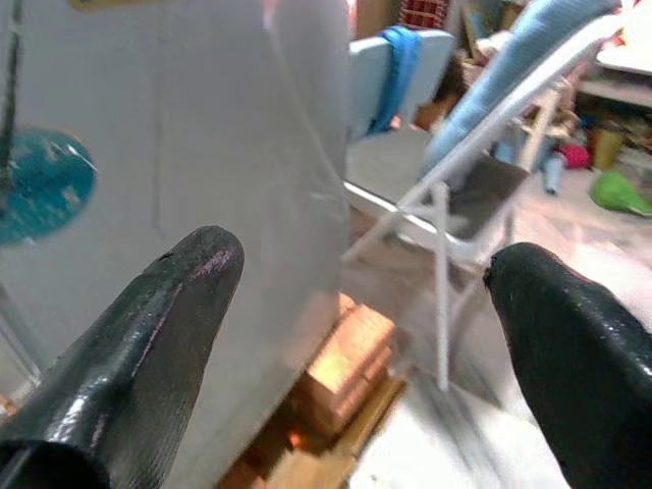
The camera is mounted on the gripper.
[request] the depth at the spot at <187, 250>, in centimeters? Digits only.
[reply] 8.5
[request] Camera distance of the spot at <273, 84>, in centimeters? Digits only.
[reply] 41.5
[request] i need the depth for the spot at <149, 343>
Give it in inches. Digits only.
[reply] 2.4
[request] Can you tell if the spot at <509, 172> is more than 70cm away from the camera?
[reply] Yes.
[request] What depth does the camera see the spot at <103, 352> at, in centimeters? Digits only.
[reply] 6.0
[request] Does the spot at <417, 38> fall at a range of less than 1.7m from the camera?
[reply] Yes.
